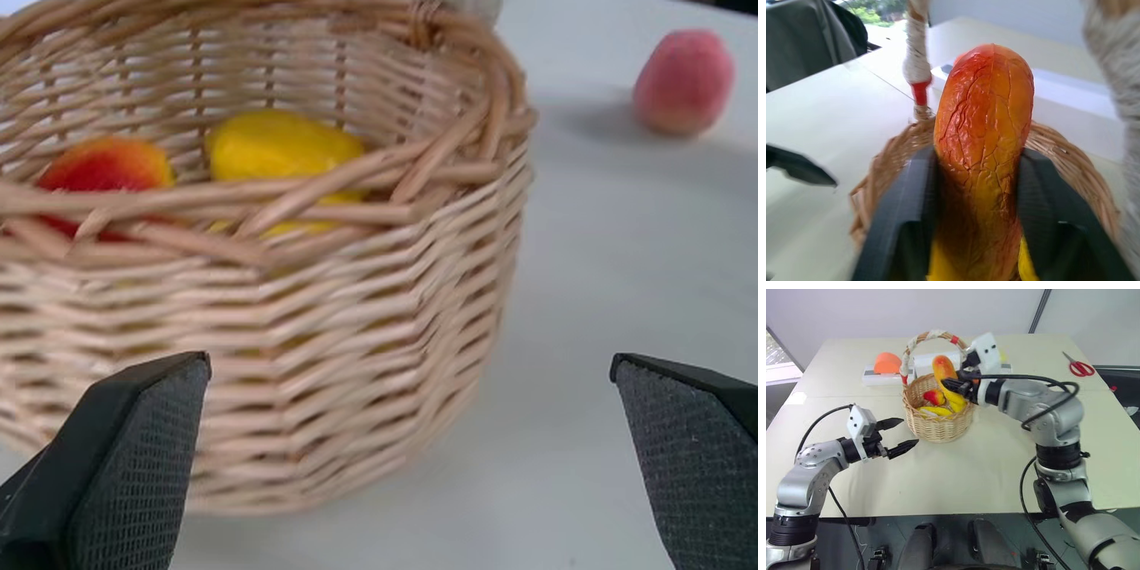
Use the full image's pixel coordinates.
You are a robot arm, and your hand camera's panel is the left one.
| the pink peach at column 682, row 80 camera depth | 37.6 cm |
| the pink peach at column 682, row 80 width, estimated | 5.8 cm |
